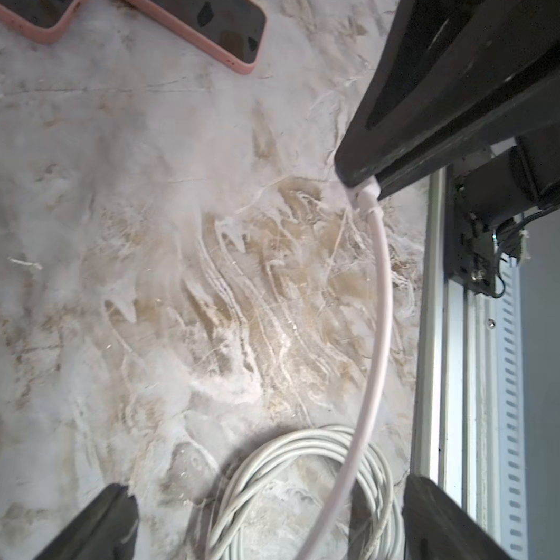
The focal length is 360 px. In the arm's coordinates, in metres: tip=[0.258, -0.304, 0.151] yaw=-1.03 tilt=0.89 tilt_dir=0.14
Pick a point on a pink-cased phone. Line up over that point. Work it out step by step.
Pink-cased phone: pixel (42, 34)
Spot straight below the gripper: (169, 459)
Error right in the image: about -0.108 m
Error up in the image: about 0.246 m
Image right, in the arm's axes = (cos(yaw), sin(yaw)) = (cos(-1.03), sin(-1.03)) = (0.515, -0.857)
Image up, in the arm's axes = (-sin(yaw), cos(yaw)) = (0.857, 0.515)
Move = error right * image right + error up * image up = -0.108 * (0.515, -0.857) + 0.246 * (0.857, 0.515) = (0.155, 0.219) m
New position = tip + move = (0.258, -0.304) + (0.155, 0.219) = (0.413, -0.085) m
Distance to move = sqrt(0.155^2 + 0.219^2) = 0.268 m
Lined up to begin with (within 0.02 m)? 0.268 >= 0.02, so no
